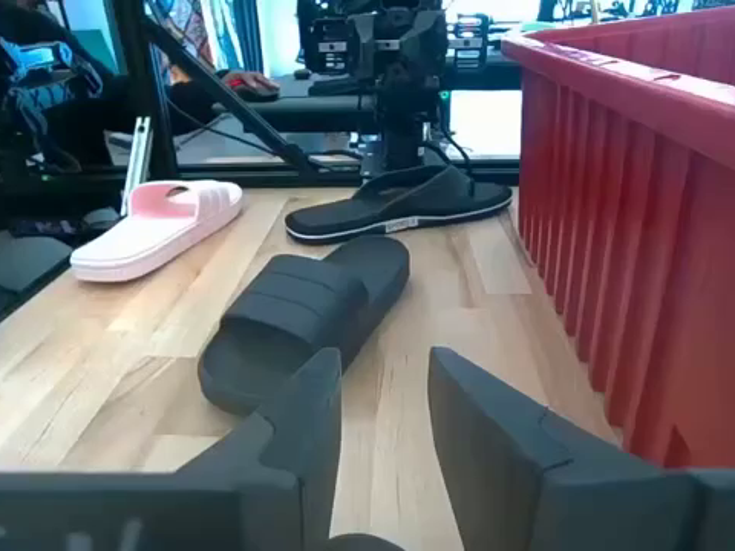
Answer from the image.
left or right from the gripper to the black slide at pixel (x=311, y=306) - left
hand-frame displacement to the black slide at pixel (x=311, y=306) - left by 3.3 cm, down by 8.3 cm and forward by 21.7 cm
